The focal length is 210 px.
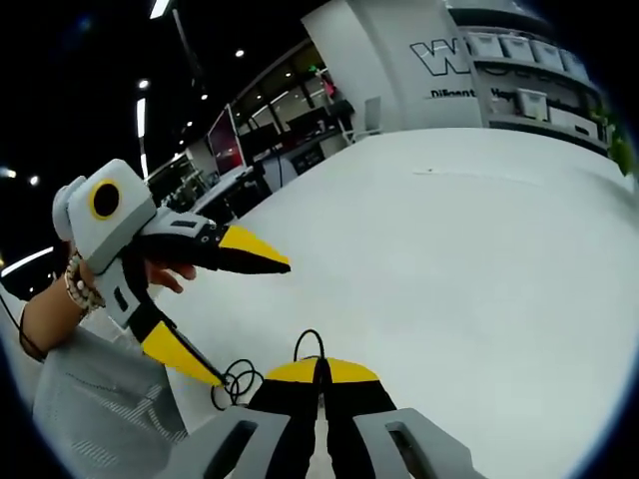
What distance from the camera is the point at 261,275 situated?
12.35 inches

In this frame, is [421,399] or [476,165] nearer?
[421,399]

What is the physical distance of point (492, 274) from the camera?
6.27 inches

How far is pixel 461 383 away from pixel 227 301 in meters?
0.309

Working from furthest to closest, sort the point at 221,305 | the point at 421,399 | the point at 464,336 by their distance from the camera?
the point at 221,305 → the point at 464,336 → the point at 421,399

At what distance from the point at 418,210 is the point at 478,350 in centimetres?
22.7

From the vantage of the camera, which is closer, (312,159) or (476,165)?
(476,165)

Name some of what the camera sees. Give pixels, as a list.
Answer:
- rubber ring [310,335]

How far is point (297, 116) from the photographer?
303.1 cm

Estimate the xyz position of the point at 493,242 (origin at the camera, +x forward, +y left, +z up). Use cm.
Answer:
(18.6, -20.0, 1.3)

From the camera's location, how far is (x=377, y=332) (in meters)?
0.172

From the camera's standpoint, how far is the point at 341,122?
2.077 metres

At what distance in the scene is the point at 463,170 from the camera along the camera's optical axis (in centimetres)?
34.5

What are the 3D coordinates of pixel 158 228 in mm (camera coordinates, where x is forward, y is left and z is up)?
(126, 126, 21)

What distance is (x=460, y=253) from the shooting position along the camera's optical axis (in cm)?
19.7

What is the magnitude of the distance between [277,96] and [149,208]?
3.997 metres

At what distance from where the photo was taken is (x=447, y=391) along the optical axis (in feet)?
0.350

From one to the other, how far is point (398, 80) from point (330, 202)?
7.244 ft
